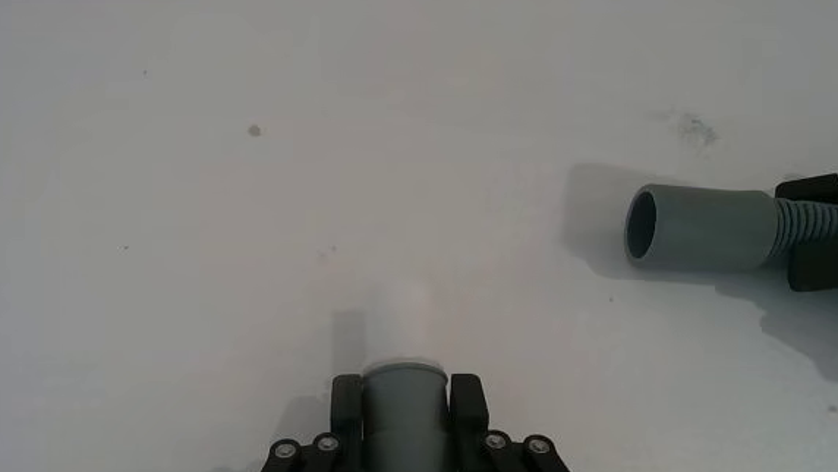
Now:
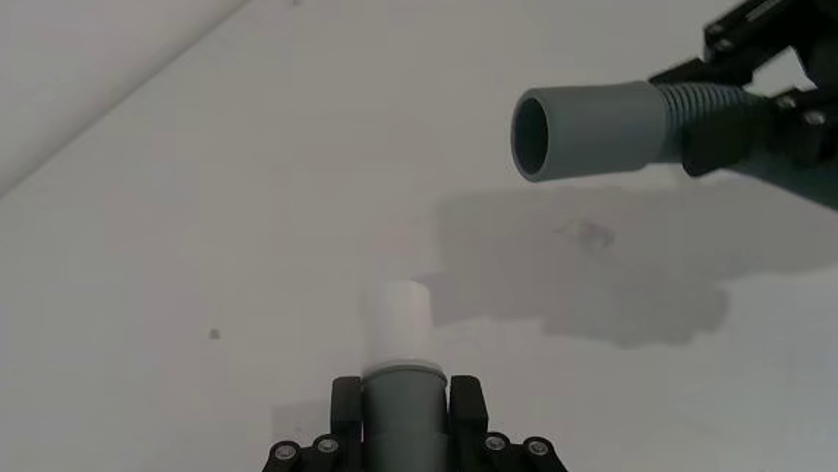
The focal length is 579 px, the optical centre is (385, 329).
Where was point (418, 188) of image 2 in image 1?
[502, 47]
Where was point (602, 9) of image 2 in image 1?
out of view
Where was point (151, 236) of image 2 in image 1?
[195, 32]
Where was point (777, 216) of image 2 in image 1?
out of view
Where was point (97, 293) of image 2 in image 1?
[124, 77]
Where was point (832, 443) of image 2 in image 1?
out of view
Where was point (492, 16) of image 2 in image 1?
out of view
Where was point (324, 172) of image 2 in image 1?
[400, 8]
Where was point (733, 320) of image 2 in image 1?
hidden
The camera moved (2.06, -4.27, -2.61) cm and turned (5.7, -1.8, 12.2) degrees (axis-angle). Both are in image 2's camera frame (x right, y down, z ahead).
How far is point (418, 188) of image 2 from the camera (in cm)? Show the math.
Match in image 1: (502, 47)
Lens distortion: small
With the camera's turn undone = (502, 47) rotated by (-5.7, 1.8, -12.2) degrees = (461, 94)
Parallax in y = 94 - 188 = -94 px
Pixels from centre = 94 - 329 = -235 px
Depth = (focal length · move down - pixels from centre · move ahead) / parallax = (579 · (-4.27) - (-235) · (-2.61)) / (-94) = (-2472.33 - 613.35) / (-94) = -3085.68 / (-94) = 32.8 cm
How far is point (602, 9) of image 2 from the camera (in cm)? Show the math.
Match in image 1: out of view, so can't triangulate
Depth ≈ 39.4 cm
